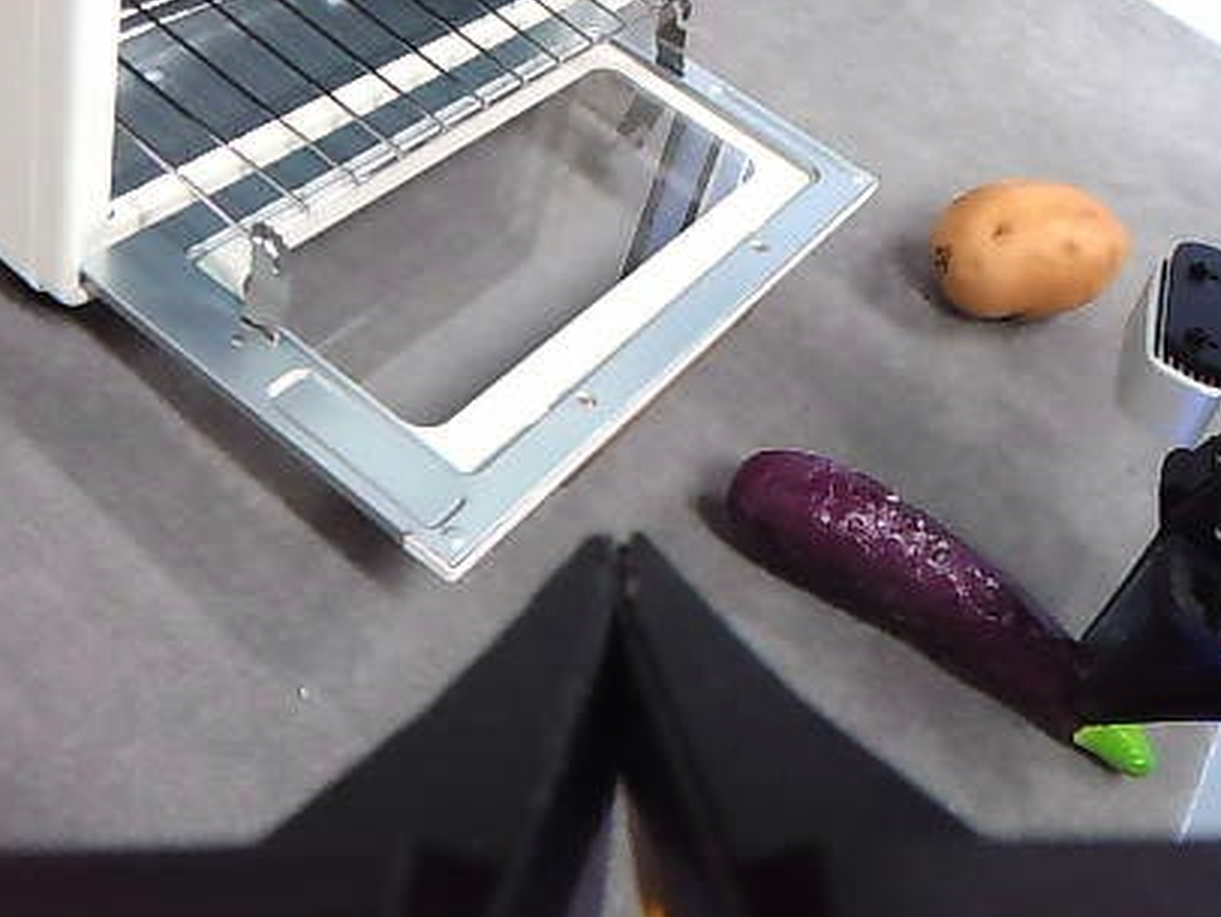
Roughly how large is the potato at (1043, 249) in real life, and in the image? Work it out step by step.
Actual size ~ 8.6 cm
Edges: (933, 249), (1126, 249)
Size in the image = 1126 - 933 = 193 px
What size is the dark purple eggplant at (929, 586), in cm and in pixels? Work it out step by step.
Actual size ~ 13.3 cm
Edges: (736, 475), (1077, 672)
Size in the image = sqrt((1077 - 736)**2 + (672 - 475)**2) = 394 px
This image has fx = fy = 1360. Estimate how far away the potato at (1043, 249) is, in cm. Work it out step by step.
Distance from the camera = focal length * actual size / size in the image = 1360 * 8.6 / 193 = 60.6 cm
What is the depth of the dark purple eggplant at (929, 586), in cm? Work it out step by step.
Distance from the camera = focal length * actual size / size in the image = 1360 * 13.3 / 394 = 45.9 cm
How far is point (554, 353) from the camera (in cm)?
47.3
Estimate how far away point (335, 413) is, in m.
0.425
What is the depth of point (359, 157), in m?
0.518
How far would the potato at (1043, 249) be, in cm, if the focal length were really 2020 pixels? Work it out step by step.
Distance from the camera = focal length * actual size / size in the image = 2020 * 8.6 / 193 = 90.0 cm
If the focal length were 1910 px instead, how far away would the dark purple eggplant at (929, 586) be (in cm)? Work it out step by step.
Distance from the camera = focal length * actual size / size in the image = 1910 * 13.3 / 394 = 64.5 cm
